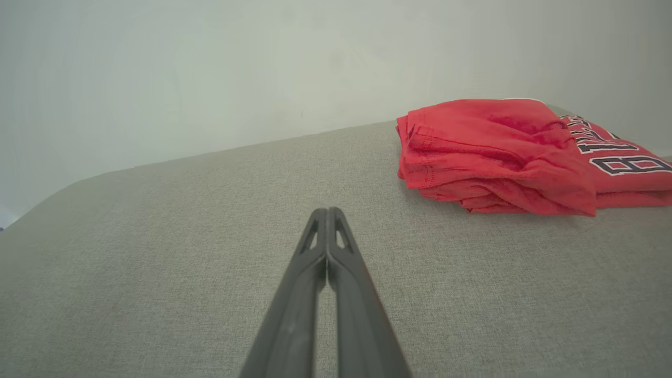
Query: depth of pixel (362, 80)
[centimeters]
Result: 58.0
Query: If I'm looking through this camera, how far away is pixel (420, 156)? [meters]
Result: 0.230
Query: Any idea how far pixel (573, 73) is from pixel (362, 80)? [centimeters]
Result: 46.6
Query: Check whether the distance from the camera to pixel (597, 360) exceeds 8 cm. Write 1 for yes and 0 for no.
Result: 1
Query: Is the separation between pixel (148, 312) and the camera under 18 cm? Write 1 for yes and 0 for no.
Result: 0
